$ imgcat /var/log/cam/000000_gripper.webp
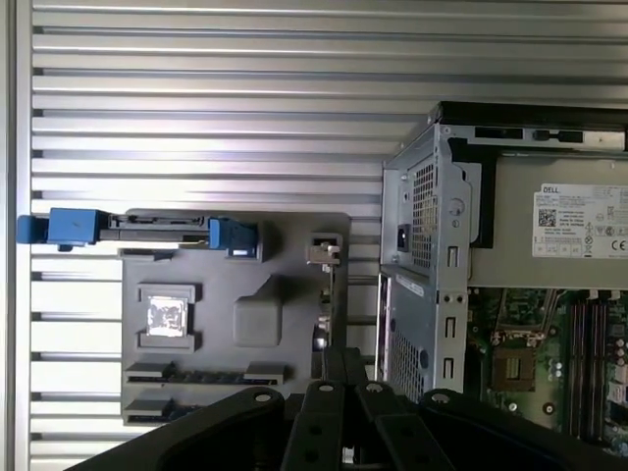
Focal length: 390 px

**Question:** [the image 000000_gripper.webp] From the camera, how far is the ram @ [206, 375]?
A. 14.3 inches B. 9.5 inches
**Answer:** A

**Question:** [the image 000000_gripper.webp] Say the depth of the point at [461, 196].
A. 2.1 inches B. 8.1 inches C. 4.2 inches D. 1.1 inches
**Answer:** B

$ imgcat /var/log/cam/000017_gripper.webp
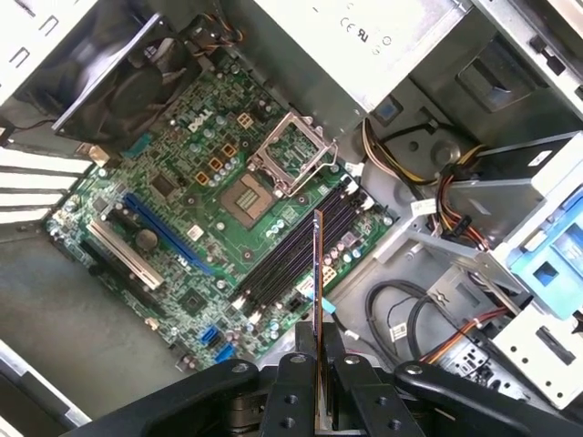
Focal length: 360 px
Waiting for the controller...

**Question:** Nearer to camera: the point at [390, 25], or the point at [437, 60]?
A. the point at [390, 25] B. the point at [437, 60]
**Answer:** A

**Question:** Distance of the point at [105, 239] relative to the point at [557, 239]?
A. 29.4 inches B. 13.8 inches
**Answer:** B

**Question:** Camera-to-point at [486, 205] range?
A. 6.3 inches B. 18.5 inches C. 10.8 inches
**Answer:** C

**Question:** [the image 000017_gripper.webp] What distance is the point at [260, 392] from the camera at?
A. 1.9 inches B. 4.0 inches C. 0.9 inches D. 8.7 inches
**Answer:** B

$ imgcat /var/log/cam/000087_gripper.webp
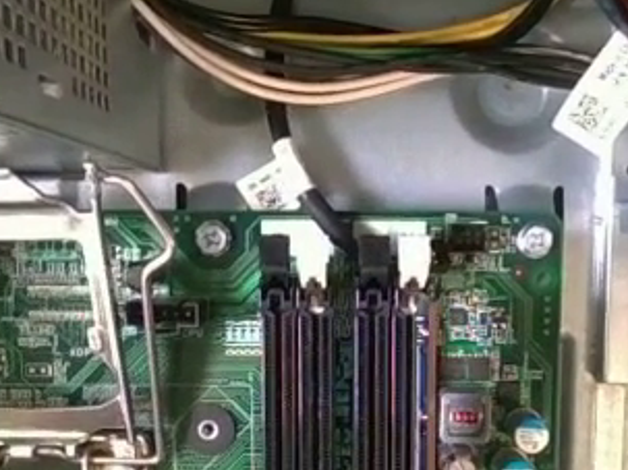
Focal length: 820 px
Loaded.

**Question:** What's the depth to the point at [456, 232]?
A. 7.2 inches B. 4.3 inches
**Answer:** A

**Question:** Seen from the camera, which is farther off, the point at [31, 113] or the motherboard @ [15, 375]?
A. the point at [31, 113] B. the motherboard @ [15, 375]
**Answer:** B

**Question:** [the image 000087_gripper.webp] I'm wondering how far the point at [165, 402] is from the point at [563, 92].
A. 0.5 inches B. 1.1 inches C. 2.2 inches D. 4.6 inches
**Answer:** D

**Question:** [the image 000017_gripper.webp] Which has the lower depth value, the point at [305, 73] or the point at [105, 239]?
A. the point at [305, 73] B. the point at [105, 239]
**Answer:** A

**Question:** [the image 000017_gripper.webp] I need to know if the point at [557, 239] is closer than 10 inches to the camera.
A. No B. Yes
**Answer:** B

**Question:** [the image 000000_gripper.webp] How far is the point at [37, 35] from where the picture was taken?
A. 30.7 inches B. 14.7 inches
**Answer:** B

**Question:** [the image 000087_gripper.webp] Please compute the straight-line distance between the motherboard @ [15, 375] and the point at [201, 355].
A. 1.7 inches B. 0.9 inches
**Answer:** A

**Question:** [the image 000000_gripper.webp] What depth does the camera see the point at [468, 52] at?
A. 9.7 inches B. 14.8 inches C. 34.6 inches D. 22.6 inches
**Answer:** B

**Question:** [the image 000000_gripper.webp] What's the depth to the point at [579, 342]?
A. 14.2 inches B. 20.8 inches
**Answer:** A

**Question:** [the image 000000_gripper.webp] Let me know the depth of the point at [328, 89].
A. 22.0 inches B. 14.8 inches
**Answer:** B

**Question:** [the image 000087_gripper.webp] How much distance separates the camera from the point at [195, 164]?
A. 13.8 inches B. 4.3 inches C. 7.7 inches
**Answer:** C

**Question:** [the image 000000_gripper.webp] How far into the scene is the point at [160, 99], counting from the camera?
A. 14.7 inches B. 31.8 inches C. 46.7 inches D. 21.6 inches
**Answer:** A

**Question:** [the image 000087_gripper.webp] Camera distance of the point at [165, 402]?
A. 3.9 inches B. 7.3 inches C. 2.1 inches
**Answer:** B

